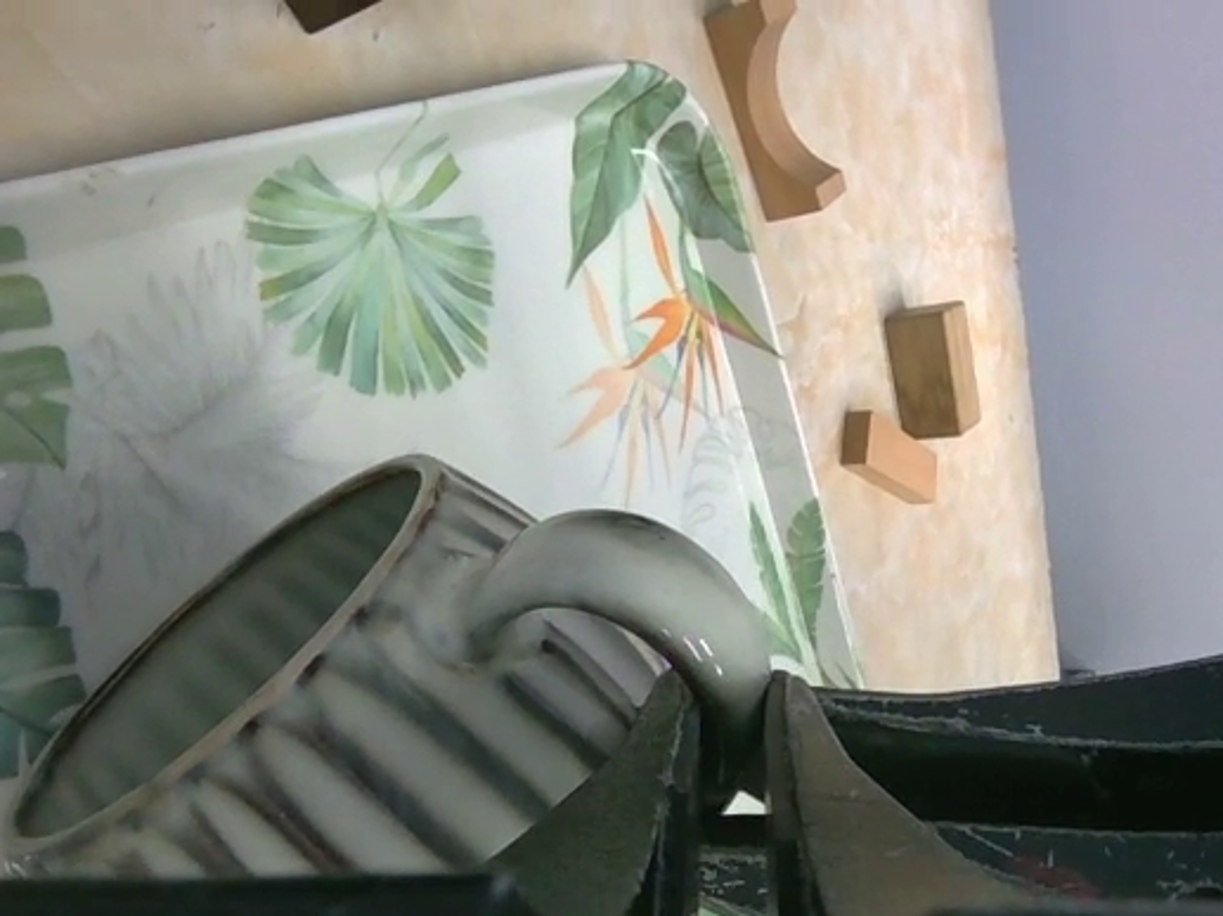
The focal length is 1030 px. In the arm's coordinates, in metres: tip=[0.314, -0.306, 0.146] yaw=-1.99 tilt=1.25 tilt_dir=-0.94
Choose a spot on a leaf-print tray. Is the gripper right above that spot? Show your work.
Leaf-print tray: at (60, 368)
Where the gripper would land: (260, 689)
Offset right in the image ~ -0.044 m
Offset up in the image ~ 0.058 m
Image right, in the arm's axes = (cos(yaw), sin(yaw)) = (cos(-1.99), sin(-1.99)) = (-0.407, -0.913)
Image up, in the arm's axes = (-sin(yaw), cos(yaw)) = (0.913, -0.407)
Move = offset right * image right + offset up * image up = -0.044 * (-0.407, -0.913) + 0.058 * (0.913, -0.407) = (0.071, 0.017) m
Goal = tip + move = (0.314, -0.306) + (0.071, 0.017) = (0.385, -0.289) m
Distance to move = sqrt(0.071**2 + 0.017**2) = 0.073 m
Lined up (within 0.02 m)? 0.073 >= 0.02, so no
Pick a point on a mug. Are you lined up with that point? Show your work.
Mug: at (374, 699)
Where the gripper would land: (260, 689)
Offset right in the image ~ -0.030 m (as if seen from straight overhead; perspective puts the point's pixel right of the landing spot)
Offset up in the image ~ 0.000 m
Image right, in the arm's axes = (cos(yaw), sin(yaw)) = (cos(-1.99), sin(-1.99)) = (-0.407, -0.913)
Image up, in the arm's axes = (-sin(yaw), cos(yaw)) = (0.913, -0.407)
Move = offset right * image right + offset up * image up = -0.030 * (-0.407, -0.913) + 0.000 * (0.913, -0.407) = (0.012, 0.027) m
Goal = tip + move = (0.314, -0.306) + (0.012, 0.027) = (0.326, -0.279) m
Distance to move = sqrt(0.012**2 + 0.027**2) = 0.030 m
Lined up (within 0.02 m)? 0.030 >= 0.02, so no
